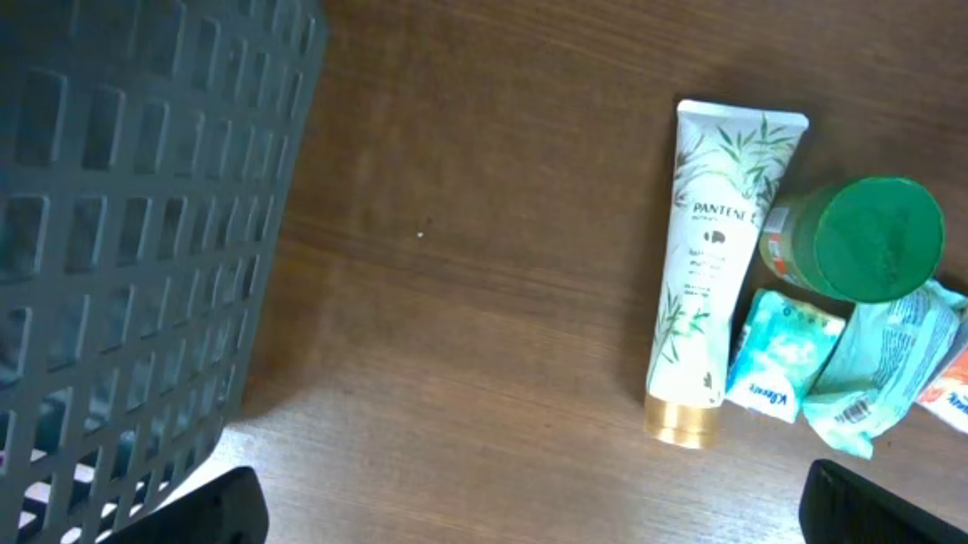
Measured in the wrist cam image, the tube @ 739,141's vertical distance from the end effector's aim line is sixteen millimetres up.
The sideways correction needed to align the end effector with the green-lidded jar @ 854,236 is one hundred sixty-one millimetres to the right.
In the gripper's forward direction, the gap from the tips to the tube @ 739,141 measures two hundred sixty-six millimetres.
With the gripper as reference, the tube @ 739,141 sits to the right.
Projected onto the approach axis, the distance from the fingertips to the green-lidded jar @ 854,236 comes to one hundred ninety-one millimetres.
